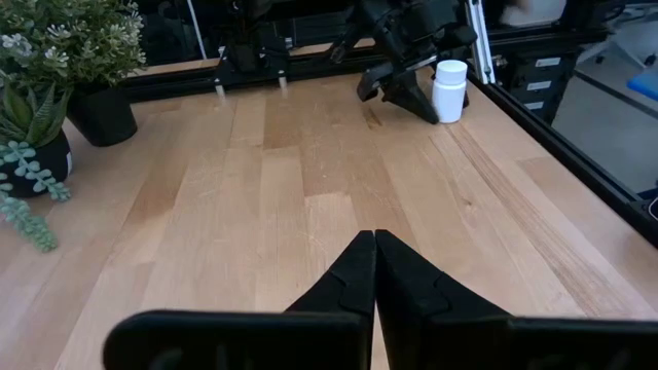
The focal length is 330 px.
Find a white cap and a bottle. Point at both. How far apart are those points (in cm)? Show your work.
White cap: at (450, 68), depth ≈ 40.7 cm
Bottle: at (448, 91), depth ≈ 41.5 cm
Offset in the image plane ≈ 2.7 cm
Depth offset = 41.5 − 40.7 = 0.8 cm
Total distance = √(offset in the image plane² + depth offset²) = √(2.7² + 0.8²) = 2.8 cm
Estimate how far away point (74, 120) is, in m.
0.428
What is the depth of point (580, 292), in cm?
24.8
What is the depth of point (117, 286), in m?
0.282
